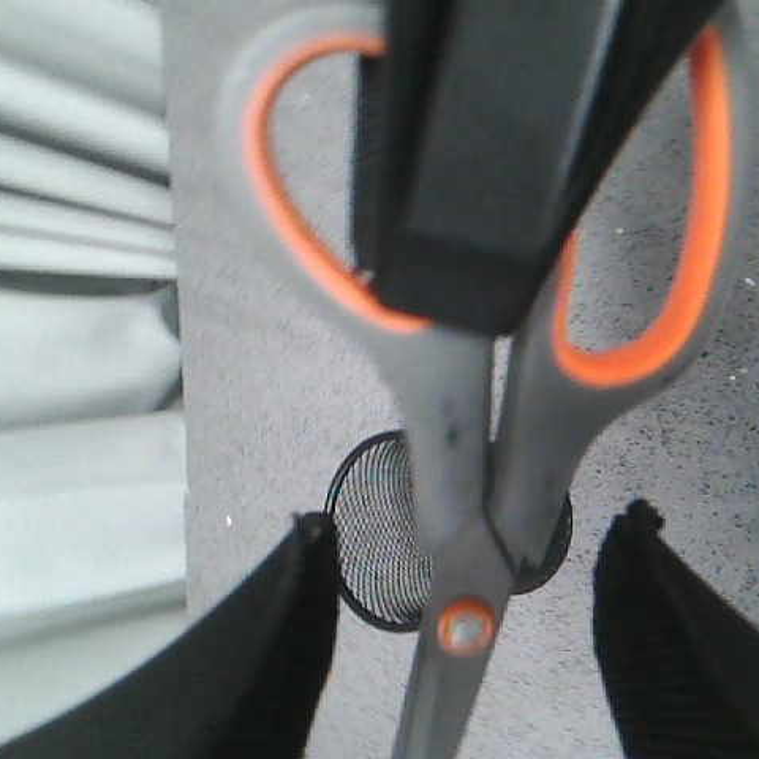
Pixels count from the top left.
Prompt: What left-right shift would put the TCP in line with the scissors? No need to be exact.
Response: Best guess: 4 millimeters right.

